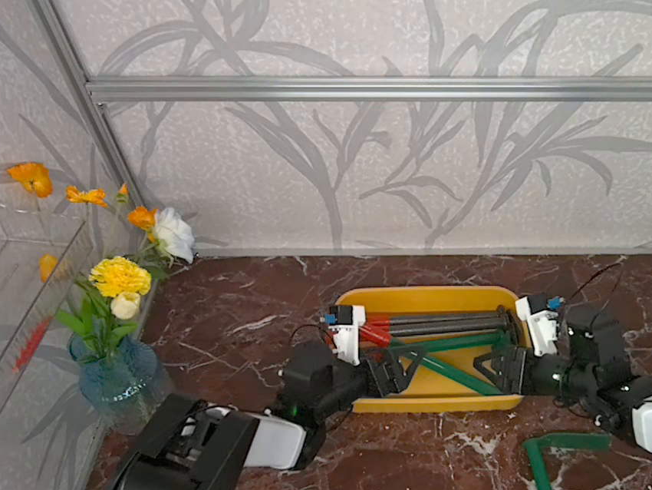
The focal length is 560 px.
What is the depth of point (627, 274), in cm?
120.6
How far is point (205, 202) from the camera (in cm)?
117.0
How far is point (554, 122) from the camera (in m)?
1.043
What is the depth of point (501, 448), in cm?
94.7
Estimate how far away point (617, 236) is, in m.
1.261
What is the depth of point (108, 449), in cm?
94.8
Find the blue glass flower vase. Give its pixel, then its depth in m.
(116, 378), 0.891 m
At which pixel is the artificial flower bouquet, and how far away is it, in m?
(122, 275), 0.772 m
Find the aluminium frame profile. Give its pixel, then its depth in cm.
(103, 91), 95.0 cm
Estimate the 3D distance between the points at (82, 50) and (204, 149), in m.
0.243
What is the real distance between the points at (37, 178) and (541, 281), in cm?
91.6
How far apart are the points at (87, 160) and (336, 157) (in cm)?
44.3
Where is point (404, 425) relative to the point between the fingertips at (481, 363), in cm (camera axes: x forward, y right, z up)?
11.1, -11.8, -11.8
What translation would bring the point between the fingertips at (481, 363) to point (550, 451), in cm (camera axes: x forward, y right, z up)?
7.2, 12.4, -15.4
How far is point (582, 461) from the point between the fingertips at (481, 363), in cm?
25.3
